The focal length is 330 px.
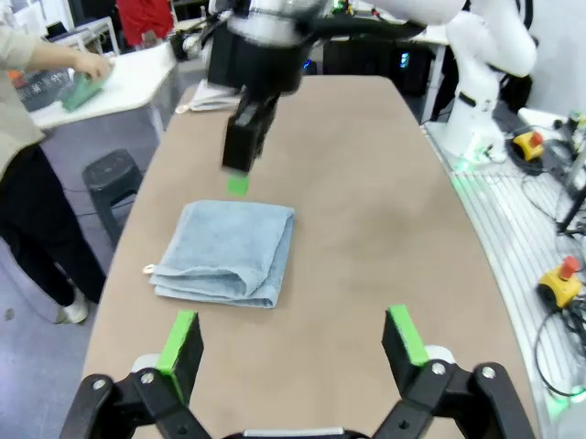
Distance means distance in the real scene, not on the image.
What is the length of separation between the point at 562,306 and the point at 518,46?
552 mm

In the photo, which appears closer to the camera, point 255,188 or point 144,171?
point 255,188

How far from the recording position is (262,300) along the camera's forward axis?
1.436 ft

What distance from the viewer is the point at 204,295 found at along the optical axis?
442 mm

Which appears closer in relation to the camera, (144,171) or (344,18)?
(344,18)

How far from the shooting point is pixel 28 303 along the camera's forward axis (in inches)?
54.35

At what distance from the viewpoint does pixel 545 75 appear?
7.633 feet

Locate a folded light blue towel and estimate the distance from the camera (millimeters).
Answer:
(224, 251), 492 millimeters

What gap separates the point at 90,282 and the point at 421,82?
2.848 m

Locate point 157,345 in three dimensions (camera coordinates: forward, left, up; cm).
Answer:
(39.3, 17.4, -15.8)

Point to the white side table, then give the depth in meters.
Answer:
(120, 87), 0.982 meters

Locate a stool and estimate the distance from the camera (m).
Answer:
(113, 178), 1.369 m

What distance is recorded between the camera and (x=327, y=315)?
0.421 meters

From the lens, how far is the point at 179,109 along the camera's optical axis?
2.632 feet

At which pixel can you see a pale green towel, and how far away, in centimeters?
[81, 90], 86.9 centimeters

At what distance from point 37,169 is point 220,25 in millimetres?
781

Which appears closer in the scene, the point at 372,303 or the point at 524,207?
the point at 372,303

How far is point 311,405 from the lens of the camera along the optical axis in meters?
0.343

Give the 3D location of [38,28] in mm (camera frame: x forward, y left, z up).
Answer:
(2540, 2925, 2271)

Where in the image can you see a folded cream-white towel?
[206, 96]

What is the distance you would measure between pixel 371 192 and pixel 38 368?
1637 millimetres

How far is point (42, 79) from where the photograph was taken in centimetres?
92.3
